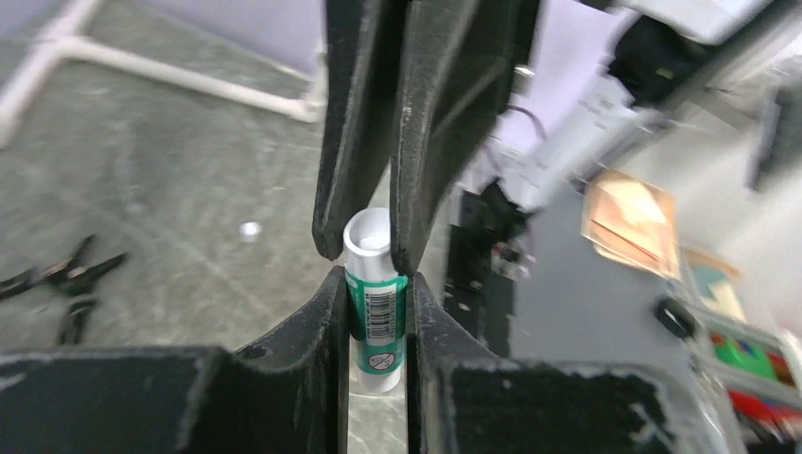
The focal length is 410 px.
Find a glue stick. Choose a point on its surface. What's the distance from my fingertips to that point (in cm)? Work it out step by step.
Where the fingertips would meet: at (383, 277), depth ≈ 14.9 cm
Glue stick: at (376, 286), depth ≈ 11.7 cm
Ahead = object depth − fingertip depth = 11.7 − 14.9 = -3.2 cm
Right of the fingertips ≈ -0.1 cm
Down from the fingertips ≈ -0.1 cm
Distance = √(ahead² + right² + down²) = √((-3.2)² + (-0.1)² + (-0.1)²) = 3.2 cm
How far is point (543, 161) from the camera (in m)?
0.532
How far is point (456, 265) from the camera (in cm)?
65.6
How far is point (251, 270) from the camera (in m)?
0.529
